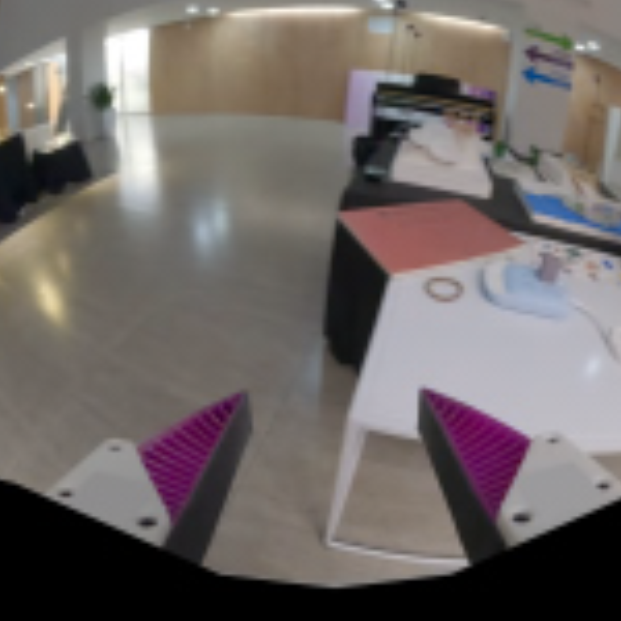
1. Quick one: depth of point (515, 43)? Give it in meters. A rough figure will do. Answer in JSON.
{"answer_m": 2.5}
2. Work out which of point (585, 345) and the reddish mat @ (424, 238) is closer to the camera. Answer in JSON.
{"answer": "point (585, 345)"}
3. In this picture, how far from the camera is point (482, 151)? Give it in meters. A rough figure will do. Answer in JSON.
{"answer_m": 1.5}
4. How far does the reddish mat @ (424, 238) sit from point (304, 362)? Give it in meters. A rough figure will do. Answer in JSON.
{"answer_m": 1.0}
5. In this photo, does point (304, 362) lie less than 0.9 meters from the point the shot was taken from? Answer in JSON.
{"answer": false}
